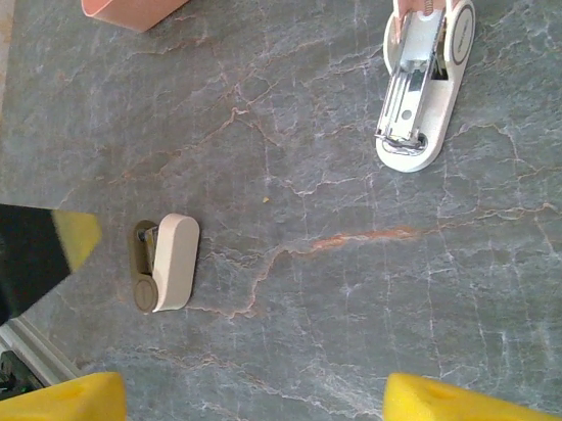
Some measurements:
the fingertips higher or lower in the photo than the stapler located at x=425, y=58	lower
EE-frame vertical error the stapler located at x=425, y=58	up by 3 inches
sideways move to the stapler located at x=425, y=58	right by 3 inches
